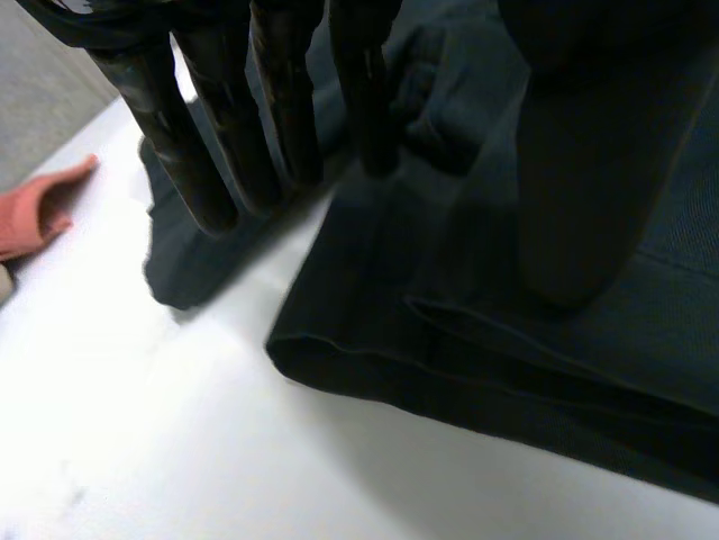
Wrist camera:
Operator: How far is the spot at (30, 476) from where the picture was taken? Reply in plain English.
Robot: Roughly 8.2 inches.
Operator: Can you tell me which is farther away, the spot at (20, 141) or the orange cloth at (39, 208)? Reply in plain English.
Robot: I'd go with the spot at (20, 141).
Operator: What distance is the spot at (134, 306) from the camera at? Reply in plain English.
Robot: 10.3 inches.
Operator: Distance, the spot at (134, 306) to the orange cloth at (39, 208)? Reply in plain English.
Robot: Close to 8.3 inches.
